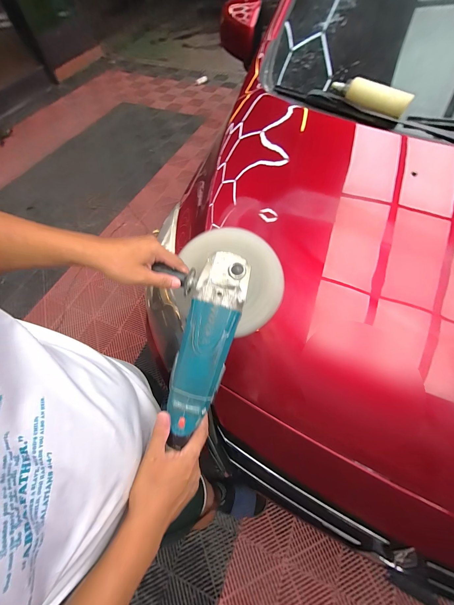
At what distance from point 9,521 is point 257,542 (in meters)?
1.18

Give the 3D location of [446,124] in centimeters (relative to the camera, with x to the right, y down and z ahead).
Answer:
(56.1, -45.4, 60.0)

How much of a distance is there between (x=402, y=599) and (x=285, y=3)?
208.3 cm

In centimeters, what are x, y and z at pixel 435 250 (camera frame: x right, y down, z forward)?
(155.0, -38.4, 175.1)

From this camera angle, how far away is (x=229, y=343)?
376 mm

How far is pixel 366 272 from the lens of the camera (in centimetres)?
207.0

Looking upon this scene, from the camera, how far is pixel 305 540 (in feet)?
3.19

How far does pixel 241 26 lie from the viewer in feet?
2.88

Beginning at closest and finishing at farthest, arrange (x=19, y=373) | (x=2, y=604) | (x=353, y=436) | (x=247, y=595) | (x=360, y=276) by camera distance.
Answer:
(x=2, y=604)
(x=19, y=373)
(x=353, y=436)
(x=247, y=595)
(x=360, y=276)

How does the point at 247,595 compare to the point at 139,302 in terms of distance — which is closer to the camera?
the point at 247,595

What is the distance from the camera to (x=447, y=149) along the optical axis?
1651mm

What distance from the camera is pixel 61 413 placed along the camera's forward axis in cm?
24.1

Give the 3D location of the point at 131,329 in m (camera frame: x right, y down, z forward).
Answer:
(-0.583, 0.169, 1.443)

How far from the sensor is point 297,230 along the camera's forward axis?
0.52 meters

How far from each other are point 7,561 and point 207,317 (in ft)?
0.93

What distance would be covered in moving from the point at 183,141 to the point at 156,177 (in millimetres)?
632

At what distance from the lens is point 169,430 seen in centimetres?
34.8

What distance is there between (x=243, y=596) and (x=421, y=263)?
2181 mm

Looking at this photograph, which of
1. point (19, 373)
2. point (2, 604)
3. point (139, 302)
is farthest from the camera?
point (139, 302)

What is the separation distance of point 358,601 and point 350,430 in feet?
2.63

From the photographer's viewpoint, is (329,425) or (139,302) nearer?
(329,425)

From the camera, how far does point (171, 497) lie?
1.039ft

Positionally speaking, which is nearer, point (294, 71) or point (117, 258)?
point (117, 258)
